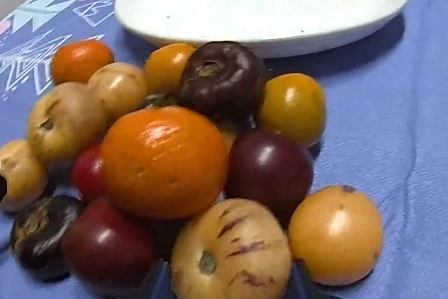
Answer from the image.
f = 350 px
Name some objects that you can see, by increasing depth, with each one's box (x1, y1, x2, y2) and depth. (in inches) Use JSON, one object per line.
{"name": "yellow-orange round fruit", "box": [101, 107, 228, 219], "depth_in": 4.3}
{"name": "yellow-orange round fruit", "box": [288, 186, 384, 286], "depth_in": 4.6}
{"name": "yellow-orange round fruit", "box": [256, 73, 326, 147], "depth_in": 6.0}
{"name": "yellow-orange round fruit", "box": [26, 82, 107, 166], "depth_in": 6.2}
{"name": "yellow-orange round fruit", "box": [88, 62, 148, 124], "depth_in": 7.4}
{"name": "yellow-orange round fruit", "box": [144, 43, 195, 94], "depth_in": 7.4}
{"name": "yellow-orange round fruit", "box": [49, 39, 114, 84], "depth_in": 8.1}

